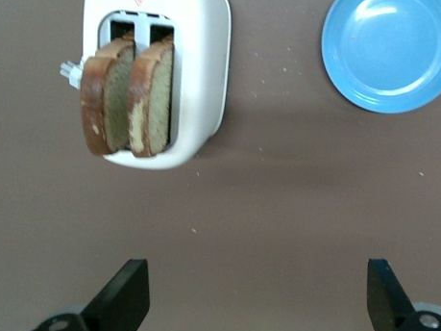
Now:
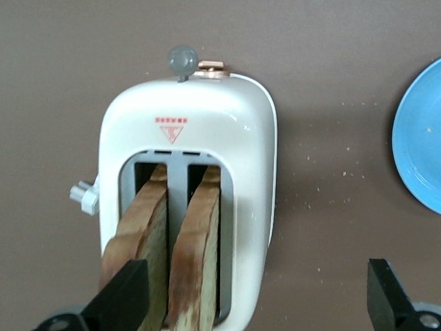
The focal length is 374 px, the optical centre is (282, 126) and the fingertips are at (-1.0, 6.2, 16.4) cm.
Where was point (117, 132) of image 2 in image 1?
out of view
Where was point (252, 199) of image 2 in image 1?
[197, 53]
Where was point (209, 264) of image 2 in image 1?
[159, 84]
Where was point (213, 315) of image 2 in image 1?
[164, 138]
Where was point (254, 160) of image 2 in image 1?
[199, 22]
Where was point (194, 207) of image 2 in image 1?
[151, 48]
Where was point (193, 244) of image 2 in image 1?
[146, 62]
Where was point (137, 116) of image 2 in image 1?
out of view
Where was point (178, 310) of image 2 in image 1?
[133, 102]
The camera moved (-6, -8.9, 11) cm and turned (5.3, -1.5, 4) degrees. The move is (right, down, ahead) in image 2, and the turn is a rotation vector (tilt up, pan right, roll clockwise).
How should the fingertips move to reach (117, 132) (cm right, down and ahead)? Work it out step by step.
Match in image 1: out of view, so can't triangulate
Depth: about 27.6 cm
Right of the camera = (x - centre x) * depth / focal length = (117 - 282) * 27.6 / 374 = -12.2 cm
Down from the camera = (y - centre y) * depth / focal length = (132 - 126) * 27.6 / 374 = 0.4 cm
From the fingertips = (right, down, depth) - fingertips = (-12.2, 0.4, 27.6) - (-1.0, 6.2, 16.4) = (-11.2, -5.8, 11.2) cm
Would the fingertips close on that exact spot? no
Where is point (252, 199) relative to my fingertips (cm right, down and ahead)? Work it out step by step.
Match in image 1: (197, 53)
Lens distortion: small
Without the rotation = (197, 53) rotated by (-5.3, 1.5, -4) degrees = (205, 94)
Parallax in y = 94 - 199 = -105 px
Pixels from centre = 94 - 126 = -32 px
Depth = (focal length * move down - pixels from centre * move ahead) / parallax = (374 * (-8.9) - (-32) * 11) / (-105) = (-3328.6 - (-352)) / (-105) = -2976.6 / (-105) = 28.3 cm
Right of the camera = (x - centre x) * depth / focal length = (252 - 282) * 28.3 / 374 = -2.3 cm
Down from the camera = (y - centre y) * depth / focal length = (199 - 126) * 28.3 / 374 = 5.5 cm
From the fingertips = (right, down, depth) - fingertips = (-2.3, 5.5, 28.3) - (-1.0, 6.2, 16.4) = (-1.3, -0.7, 11.9) cm
Would the fingertips close on that exact spot? no
